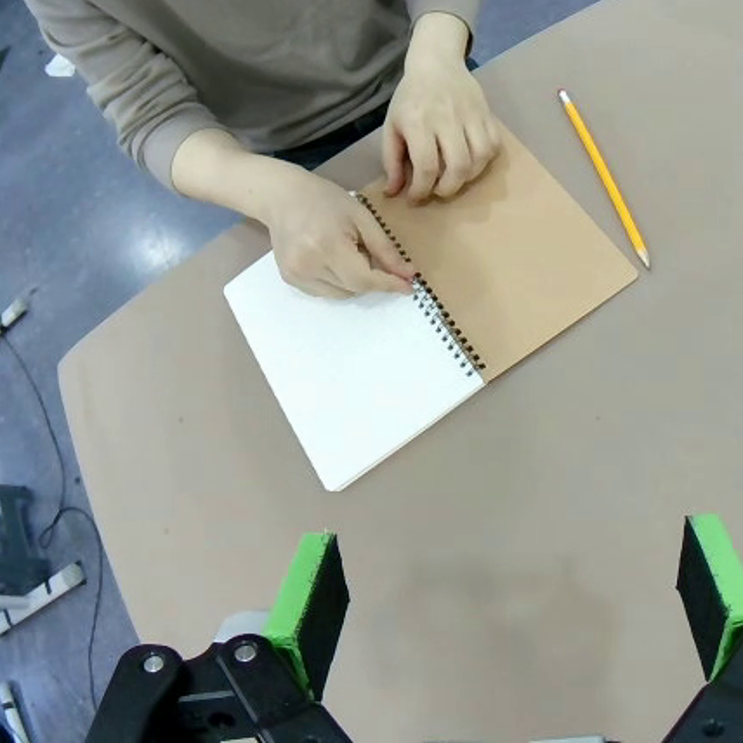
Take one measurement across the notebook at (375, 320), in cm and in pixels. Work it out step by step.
Physical size ≈ 28.1 cm
Opposite edges: (275, 393), (561, 188)
Size in pixels = sqrt((561 - 275)^2 + (393 - 188)^2) = 352 px
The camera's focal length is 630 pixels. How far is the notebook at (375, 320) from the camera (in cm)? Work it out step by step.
Distance = focal length * physical size / size in pixels = 630 * 28.1 / 352 = 50.3 cm
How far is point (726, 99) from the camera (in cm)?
47.8
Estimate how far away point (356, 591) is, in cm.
42.6
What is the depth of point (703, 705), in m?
0.073
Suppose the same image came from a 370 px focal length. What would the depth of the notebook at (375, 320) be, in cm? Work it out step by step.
Distance = focal length * physical size / size in pixels = 370 * 28.1 / 352 = 29.5 cm
